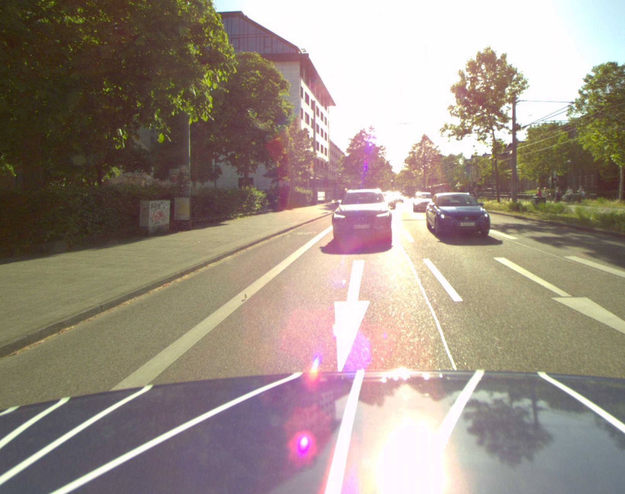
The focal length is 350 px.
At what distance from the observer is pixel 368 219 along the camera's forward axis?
34.6 ft

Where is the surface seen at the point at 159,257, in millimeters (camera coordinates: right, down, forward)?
(-3750, 207, 9549)

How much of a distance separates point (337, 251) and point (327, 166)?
60.8 m

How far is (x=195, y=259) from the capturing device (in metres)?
9.35

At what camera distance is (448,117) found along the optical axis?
2496 cm

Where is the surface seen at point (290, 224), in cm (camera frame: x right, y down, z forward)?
(-105, -119, 1820)

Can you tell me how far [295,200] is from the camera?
113ft

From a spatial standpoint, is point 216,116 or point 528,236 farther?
point 216,116

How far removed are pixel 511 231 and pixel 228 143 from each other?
17.4m

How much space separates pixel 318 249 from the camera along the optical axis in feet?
34.7

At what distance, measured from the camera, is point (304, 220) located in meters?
20.5

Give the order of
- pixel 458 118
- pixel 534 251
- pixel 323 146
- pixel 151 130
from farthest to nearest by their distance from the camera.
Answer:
1. pixel 323 146
2. pixel 458 118
3. pixel 151 130
4. pixel 534 251

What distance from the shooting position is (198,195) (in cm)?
1642

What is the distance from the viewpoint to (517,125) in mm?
22616

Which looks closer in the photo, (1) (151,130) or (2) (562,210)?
(1) (151,130)

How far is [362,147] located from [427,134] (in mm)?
23876

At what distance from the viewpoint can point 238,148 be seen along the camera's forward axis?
22.5m

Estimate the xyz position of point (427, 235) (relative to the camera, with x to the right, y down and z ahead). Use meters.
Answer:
(4.31, -0.41, 12.85)

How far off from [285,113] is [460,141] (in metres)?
12.8

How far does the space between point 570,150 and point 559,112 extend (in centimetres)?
3540

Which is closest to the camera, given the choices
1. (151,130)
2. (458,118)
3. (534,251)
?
(534,251)

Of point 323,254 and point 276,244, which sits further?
point 276,244

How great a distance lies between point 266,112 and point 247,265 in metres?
16.7
